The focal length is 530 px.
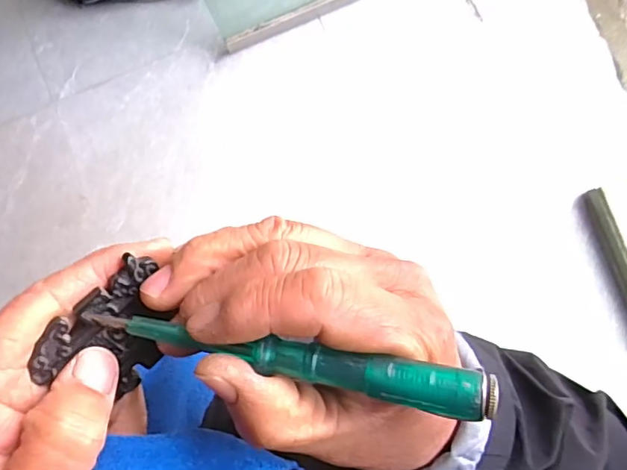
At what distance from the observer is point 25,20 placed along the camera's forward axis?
1.563m

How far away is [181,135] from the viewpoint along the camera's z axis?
1.535 m

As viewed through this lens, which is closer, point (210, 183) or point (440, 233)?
point (210, 183)

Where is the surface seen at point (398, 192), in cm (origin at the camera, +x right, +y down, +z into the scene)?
(27.3, -13.5, 168.8)

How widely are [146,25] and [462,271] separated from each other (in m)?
1.246

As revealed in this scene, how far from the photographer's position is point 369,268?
195 millimetres

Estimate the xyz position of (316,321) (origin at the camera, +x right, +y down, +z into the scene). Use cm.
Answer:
(0.1, 2.7, 16.3)

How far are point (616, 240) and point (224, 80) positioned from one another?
1175mm

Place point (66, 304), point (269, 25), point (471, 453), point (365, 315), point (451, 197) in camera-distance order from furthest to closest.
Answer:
point (451, 197) > point (269, 25) > point (471, 453) > point (66, 304) > point (365, 315)

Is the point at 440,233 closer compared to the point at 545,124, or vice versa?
the point at 545,124

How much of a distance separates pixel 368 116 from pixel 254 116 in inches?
13.77

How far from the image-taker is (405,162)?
1.668m

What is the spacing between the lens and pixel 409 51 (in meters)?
1.558

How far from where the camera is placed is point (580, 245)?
1480mm

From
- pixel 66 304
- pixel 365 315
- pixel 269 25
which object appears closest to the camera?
pixel 365 315

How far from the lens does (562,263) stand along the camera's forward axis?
5.054 feet

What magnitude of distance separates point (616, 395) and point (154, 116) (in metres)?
1.552

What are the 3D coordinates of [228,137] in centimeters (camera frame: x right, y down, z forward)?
(-25.4, -29.3, 158.4)

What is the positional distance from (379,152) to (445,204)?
270 millimetres

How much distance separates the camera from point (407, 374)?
16.5 centimetres

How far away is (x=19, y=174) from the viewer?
5.069 ft

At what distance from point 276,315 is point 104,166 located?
1.486 metres
